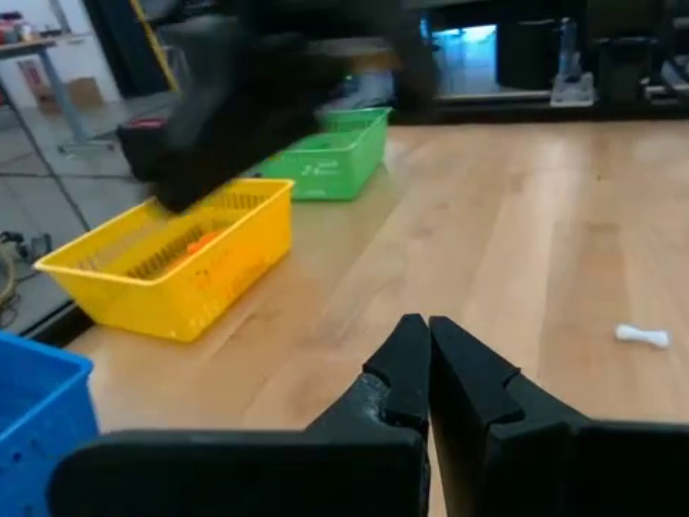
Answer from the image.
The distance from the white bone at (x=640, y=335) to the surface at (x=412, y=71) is 19 cm.
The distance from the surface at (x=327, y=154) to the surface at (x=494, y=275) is 20 cm.
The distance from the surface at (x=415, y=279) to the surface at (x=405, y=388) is 26 cm.
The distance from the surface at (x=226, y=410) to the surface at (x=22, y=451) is 9 cm.
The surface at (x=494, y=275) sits 31 cm from the camera.
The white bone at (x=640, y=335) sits 24 cm from the camera.
